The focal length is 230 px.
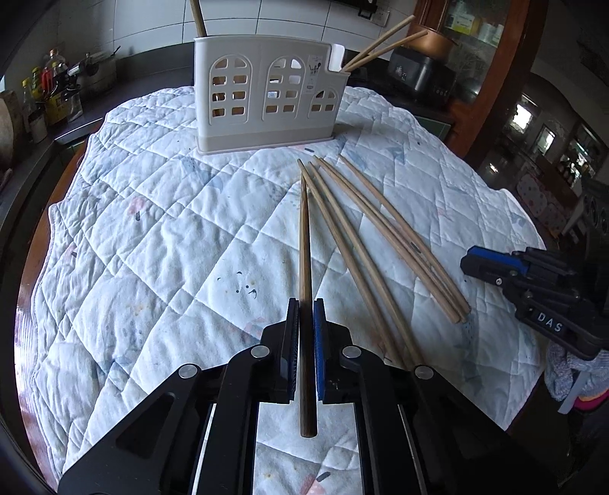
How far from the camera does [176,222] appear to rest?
183 mm

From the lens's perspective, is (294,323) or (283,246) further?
(283,246)

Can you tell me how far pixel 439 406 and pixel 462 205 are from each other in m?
0.329

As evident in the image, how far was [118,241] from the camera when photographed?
0.525 feet

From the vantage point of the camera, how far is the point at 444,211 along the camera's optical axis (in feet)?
0.882

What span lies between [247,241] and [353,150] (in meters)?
0.216

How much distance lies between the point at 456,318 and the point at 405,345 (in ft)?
0.192

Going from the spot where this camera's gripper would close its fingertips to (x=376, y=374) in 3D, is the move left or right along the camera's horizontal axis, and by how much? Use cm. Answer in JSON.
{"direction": "right", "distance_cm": 2.2}

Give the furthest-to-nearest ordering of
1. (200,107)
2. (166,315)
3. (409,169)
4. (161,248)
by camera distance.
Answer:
(409,169)
(200,107)
(161,248)
(166,315)

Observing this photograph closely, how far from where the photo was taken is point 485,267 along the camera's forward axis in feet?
0.483

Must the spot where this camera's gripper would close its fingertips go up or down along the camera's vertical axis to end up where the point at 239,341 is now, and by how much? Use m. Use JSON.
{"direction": "down", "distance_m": 0.026}

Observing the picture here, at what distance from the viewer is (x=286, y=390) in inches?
2.52

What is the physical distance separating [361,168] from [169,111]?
13.94 inches

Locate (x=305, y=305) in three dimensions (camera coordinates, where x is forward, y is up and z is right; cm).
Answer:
(12.9, -3.3, -0.1)

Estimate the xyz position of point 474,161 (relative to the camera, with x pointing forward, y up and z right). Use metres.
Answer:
(0.958, 0.453, 0.893)

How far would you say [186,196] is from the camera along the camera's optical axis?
0.204 metres

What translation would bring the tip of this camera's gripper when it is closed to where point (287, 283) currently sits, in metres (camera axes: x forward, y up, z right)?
(0.038, 0.008, -0.014)

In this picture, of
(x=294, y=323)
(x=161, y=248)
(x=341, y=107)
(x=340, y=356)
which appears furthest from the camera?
(x=341, y=107)

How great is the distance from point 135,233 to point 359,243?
20.1 cm

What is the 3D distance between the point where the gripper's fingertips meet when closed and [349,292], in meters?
0.053

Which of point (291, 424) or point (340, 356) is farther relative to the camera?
point (291, 424)

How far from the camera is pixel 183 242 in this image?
173 mm

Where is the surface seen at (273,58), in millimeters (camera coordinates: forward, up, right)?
(184, 194, -35)

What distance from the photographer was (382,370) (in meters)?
0.067

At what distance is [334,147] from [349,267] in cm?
19.6

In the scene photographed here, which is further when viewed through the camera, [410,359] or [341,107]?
[341,107]

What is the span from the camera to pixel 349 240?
20.4 centimetres
